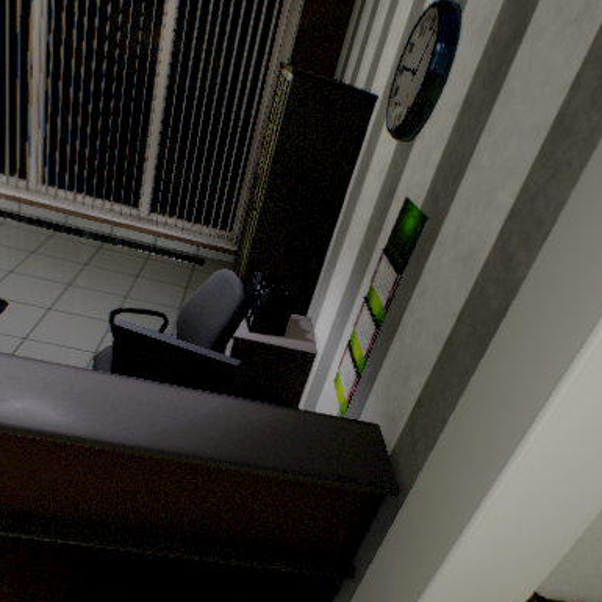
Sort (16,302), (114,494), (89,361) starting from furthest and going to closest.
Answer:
(16,302) > (89,361) > (114,494)

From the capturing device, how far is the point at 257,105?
565 centimetres

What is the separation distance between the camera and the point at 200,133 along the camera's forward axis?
5.73 metres

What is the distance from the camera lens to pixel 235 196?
5713 millimetres

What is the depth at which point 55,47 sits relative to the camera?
5.30 meters

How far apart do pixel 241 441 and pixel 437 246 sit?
0.99 metres

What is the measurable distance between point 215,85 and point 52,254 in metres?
2.45

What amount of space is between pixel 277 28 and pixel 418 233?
415cm

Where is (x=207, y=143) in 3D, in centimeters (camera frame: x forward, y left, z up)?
(546, 99, 163)

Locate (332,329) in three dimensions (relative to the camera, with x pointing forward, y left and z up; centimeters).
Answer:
(304, -19, -19)

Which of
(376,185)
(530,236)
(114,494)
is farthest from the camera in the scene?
(376,185)

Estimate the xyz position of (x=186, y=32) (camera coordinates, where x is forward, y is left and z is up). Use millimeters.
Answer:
(5325, 1156, 2678)

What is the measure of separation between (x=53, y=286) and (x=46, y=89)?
234cm

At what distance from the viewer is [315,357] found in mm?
3266

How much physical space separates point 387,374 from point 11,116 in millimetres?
5401

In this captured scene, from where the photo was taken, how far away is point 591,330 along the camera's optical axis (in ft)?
3.21

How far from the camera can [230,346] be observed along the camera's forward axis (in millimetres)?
3319

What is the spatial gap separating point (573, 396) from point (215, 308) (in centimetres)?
197

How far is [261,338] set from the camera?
3.23 meters

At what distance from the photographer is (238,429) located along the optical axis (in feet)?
5.23

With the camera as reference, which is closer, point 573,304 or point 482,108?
point 573,304

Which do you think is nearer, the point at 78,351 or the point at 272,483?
the point at 272,483

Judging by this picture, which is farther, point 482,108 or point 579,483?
point 482,108
